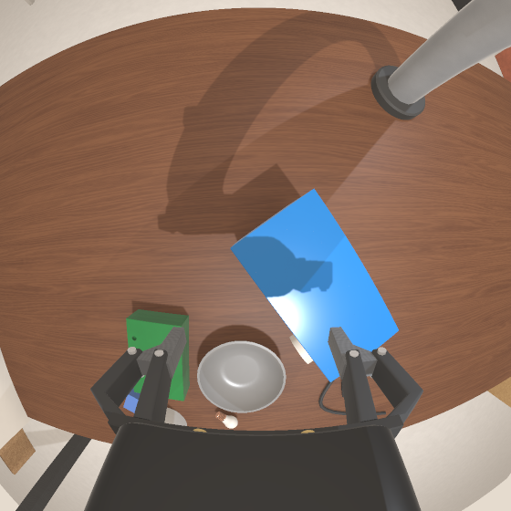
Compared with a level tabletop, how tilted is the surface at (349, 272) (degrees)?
0
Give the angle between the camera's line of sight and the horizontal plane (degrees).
84
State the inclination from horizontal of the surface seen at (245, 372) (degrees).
0
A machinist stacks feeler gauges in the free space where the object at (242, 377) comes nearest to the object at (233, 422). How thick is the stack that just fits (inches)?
1.2
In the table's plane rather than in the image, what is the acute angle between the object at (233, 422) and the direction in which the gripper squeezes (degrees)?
40
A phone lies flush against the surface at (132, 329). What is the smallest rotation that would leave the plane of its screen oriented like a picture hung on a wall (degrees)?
90
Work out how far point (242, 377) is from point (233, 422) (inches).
3.1
